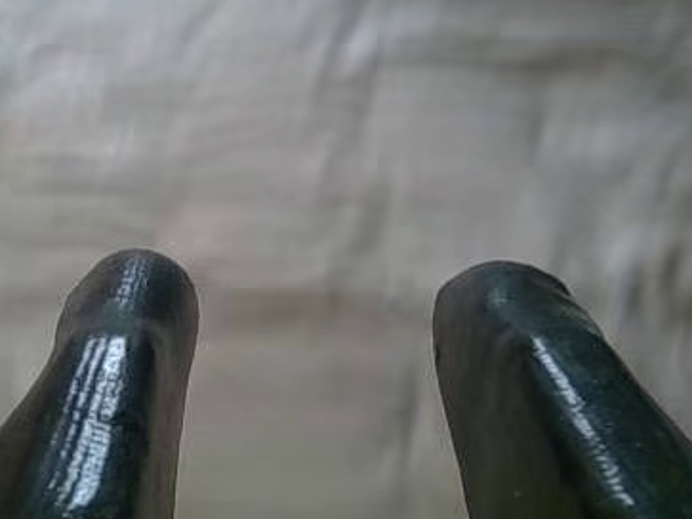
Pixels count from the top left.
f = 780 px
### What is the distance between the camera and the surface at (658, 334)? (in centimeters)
About 42.5 centimeters from the camera.

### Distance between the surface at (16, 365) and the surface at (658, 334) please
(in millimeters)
I'd say 333 millimeters.

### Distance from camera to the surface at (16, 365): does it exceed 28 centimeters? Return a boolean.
True

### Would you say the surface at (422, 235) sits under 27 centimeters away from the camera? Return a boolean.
False

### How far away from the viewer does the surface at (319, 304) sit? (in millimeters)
Its depth is about 417 millimeters.

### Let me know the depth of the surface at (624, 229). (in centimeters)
It's about 49.5 centimeters away.

